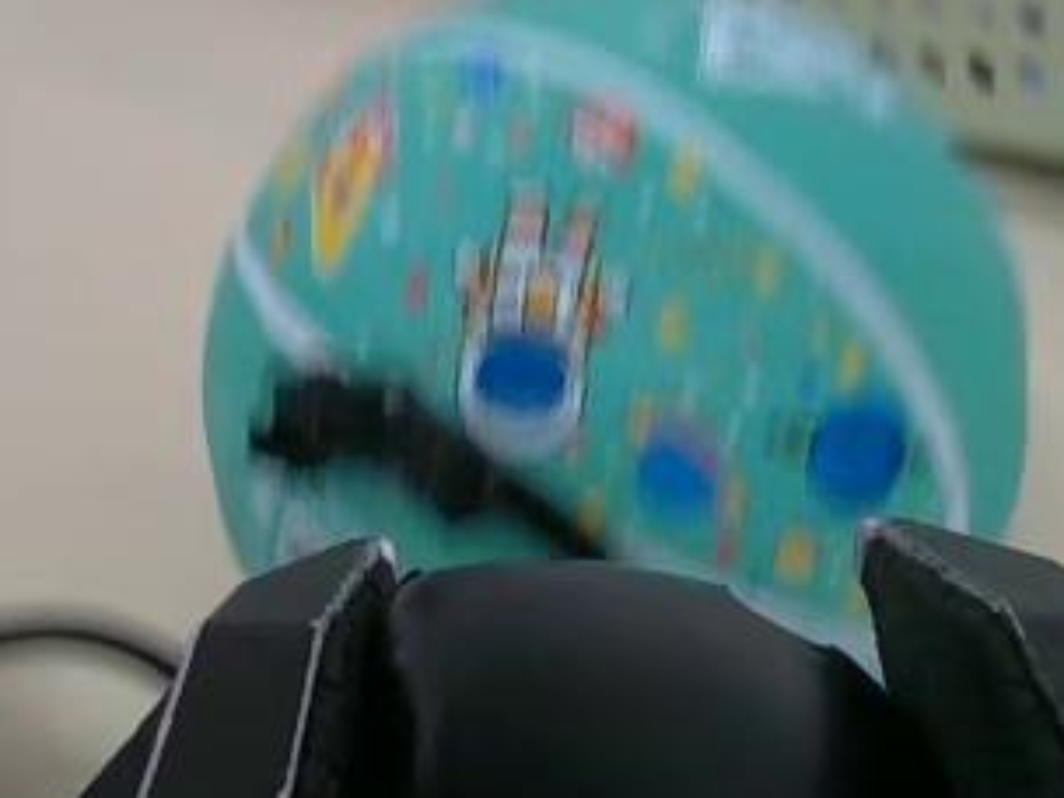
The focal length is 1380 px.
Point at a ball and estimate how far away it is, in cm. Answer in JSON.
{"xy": [621, 330], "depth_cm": 22.6}
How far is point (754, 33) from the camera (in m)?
0.252
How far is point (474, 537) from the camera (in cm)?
21.2
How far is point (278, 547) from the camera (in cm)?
25.9
